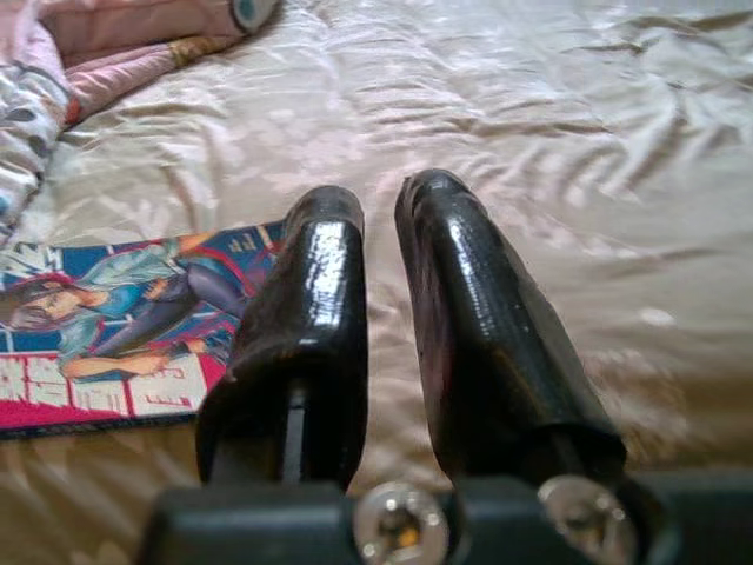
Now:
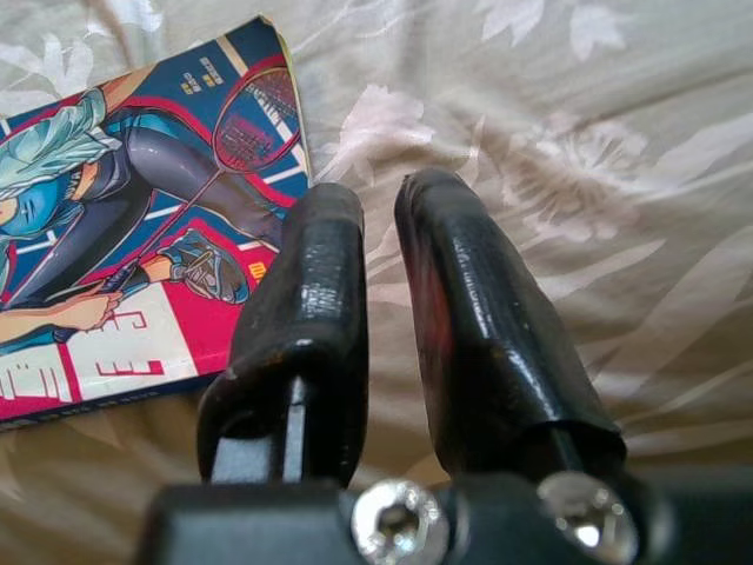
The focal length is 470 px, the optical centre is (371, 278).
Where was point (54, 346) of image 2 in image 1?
[120, 382]
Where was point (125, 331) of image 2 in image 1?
[168, 379]
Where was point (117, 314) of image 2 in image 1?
[164, 368]
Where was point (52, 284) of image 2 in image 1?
[124, 345]
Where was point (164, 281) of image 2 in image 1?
[198, 354]
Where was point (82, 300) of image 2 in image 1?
[143, 357]
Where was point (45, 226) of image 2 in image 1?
[125, 311]
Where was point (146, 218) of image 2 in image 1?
[192, 316]
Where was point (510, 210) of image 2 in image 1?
[408, 344]
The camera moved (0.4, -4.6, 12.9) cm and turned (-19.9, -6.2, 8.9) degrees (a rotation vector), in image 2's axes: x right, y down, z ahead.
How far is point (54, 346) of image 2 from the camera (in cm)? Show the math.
Match in image 1: (120, 382)
Lens distortion: small
Without the rotation = (120, 382) rotated by (19.9, 6.2, -8.9) degrees = (193, 247)
Disparity in x = 193 - 54 = 139 px
Pixels from centre = 193 - 371 = -178 px
Depth = (focal length × move right - pixels from centre × move ahead) / disparity = (470 × 0.4 - (-178) × 12.9) / 139 = (188 - (-2296.2)) / 139 = 2484.2 / 139 = 17.9 cm
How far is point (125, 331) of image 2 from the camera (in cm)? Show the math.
Match in image 1: (168, 379)
Lens distortion: small
Without the rotation = (168, 379) rotated by (19.9, 6.2, -8.9) degrees = (234, 238)
Disparity in x = 234 - 125 = 109 px
Pixels from centre = 234 - 371 = -137 px
Depth = (focal length × move right - pixels from centre × move ahead) / disparity = (470 × 0.4 - (-137) × 12.9) / 109 = (188 - (-1767.3)) / 109 = 1955.3 / 109 = 17.9 cm
